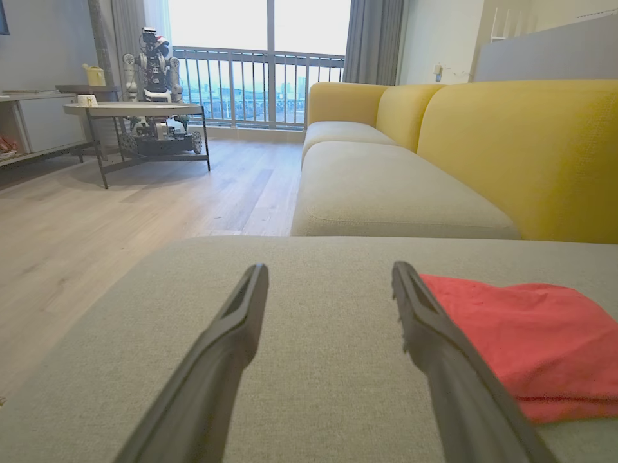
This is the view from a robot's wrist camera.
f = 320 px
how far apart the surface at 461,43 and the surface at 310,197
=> The distance is about 174 centimeters.
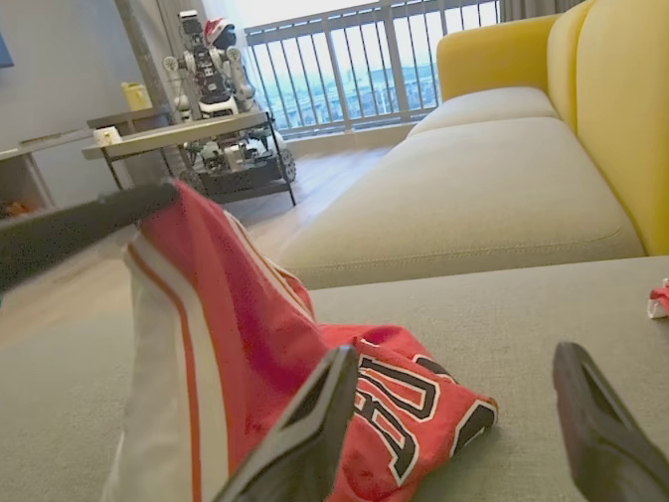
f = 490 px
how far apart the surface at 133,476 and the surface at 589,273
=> The distance is about 37 centimeters.
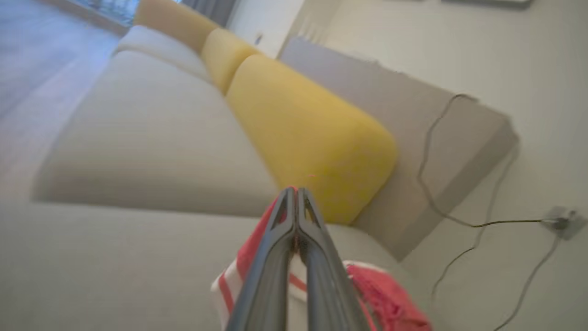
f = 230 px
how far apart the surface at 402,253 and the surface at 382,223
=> The distance is about 18 centimeters.
